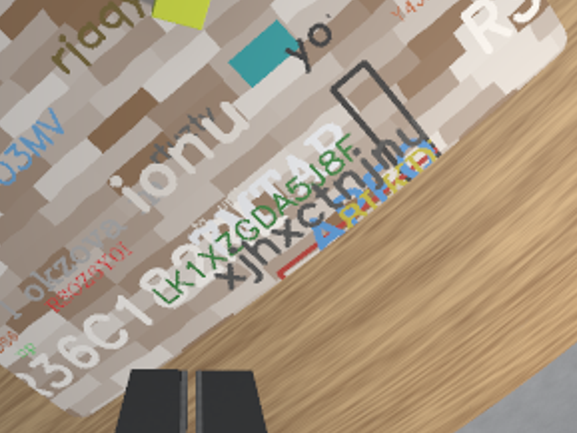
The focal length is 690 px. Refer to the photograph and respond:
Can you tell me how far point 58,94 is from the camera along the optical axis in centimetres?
34.0

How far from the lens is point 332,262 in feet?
1.366

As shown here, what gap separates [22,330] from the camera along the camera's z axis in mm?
410

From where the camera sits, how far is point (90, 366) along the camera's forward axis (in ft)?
1.414

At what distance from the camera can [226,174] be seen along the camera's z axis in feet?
1.237

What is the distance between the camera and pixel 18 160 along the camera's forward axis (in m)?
0.354

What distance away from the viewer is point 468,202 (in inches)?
16.17
